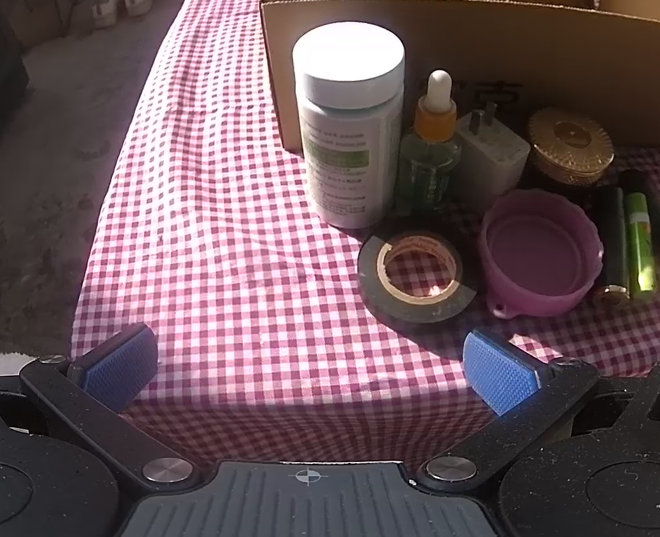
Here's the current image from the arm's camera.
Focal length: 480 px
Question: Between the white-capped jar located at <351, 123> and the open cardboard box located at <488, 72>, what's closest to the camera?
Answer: the white-capped jar

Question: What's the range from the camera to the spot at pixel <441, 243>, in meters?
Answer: about 0.246m

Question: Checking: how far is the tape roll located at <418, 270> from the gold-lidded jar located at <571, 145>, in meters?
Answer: about 0.114m

